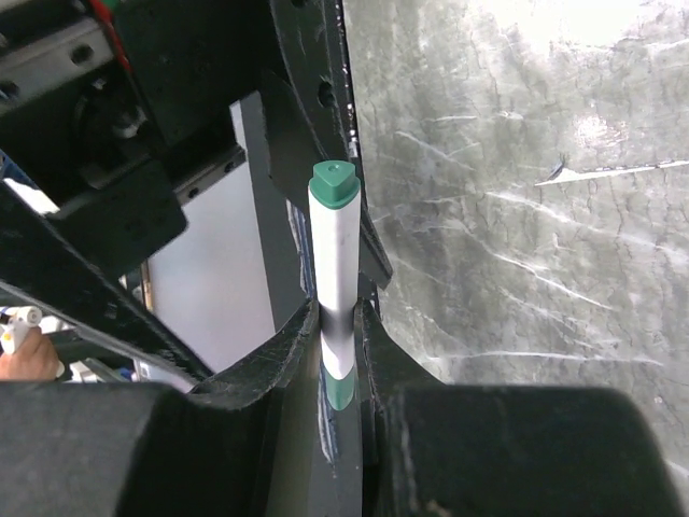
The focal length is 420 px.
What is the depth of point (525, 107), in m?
0.186
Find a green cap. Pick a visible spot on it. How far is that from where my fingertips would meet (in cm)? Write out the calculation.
Where the fingertips would meet: pixel (337, 308), depth ≈ 14.9 cm
Green cap: pixel (334, 185), depth ≈ 9.8 cm
Forward = object depth - fingertip depth = 9.8 - 14.9 = -5.1 cm
Right of the fingertips ≈ 0.1 cm
Down from the fingertips ≈ -3.5 cm
Total distance = √(forward² + right² + down²) = √((-5.1)² + 0.1² + (-3.5)²) = 6.2 cm
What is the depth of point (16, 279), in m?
0.103
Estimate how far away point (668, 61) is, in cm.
14.9
